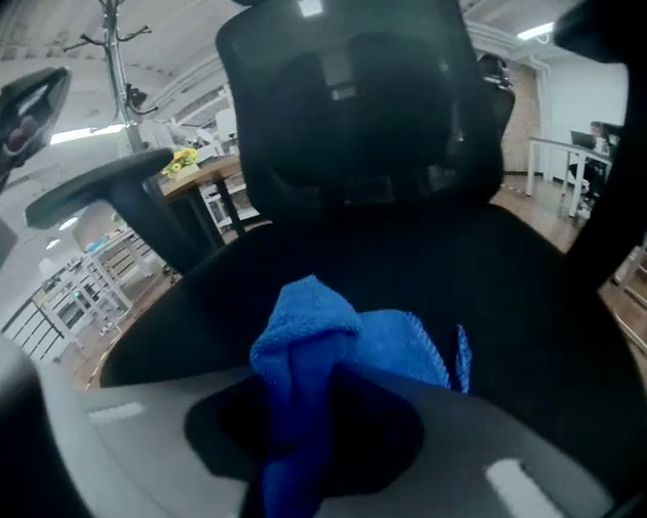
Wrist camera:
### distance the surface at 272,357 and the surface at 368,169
30.3 cm

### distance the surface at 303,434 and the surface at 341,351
5.0 cm

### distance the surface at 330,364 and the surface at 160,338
18.6 cm

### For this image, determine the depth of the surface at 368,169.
28.3 cm

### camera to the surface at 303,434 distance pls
6.8 cm

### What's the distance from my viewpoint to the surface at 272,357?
7.2 cm

